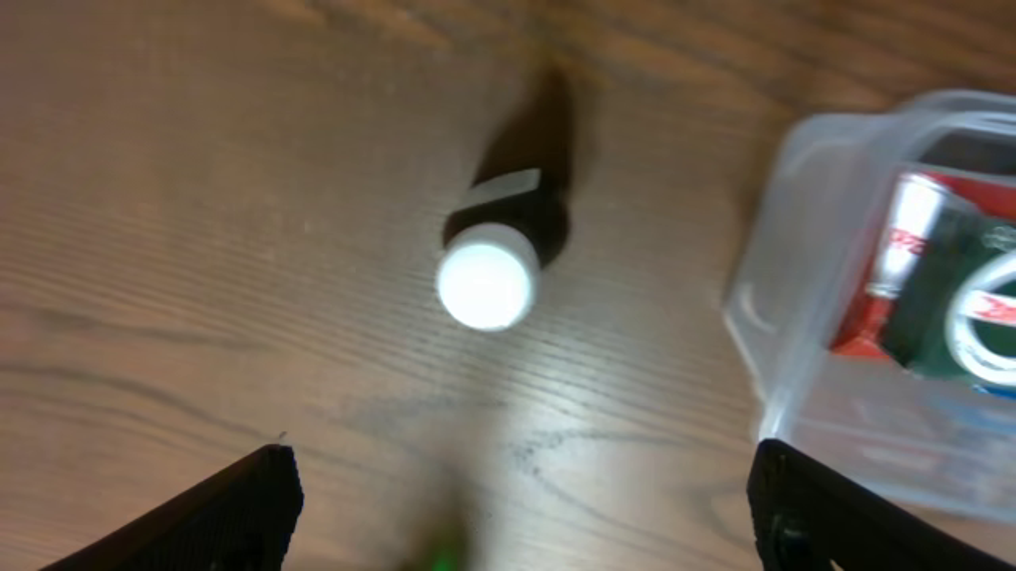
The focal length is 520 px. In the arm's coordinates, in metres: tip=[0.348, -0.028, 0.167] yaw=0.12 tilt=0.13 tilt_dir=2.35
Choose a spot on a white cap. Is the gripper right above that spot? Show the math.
White cap: at (488, 270)
Going straight down, the gripper lands at: (527, 319)
Offset right in the image ≈ -0.012 m
Offset up in the image ≈ 0.016 m
Image right, in the arm's axes = (cos(yaw), sin(yaw)) = (cos(0.12), sin(0.12)) = (0.993, 0.120)
Image up, in the arm's axes = (-sin(yaw), cos(yaw)) = (-0.120, 0.993)
Move = offset right × image right + offset up × image up = -0.012 × (0.993, 0.120) + 0.016 × (-0.120, 0.993) = (-0.014, 0.014) m
Goal = tip + move = (0.348, -0.028) + (-0.014, 0.014) = (0.334, -0.014) m
Distance to move = √((-0.014)² + 0.014²) = 0.01980 m
Lined up (within 0.02 m)? 0.01980 < 0.02, so yes
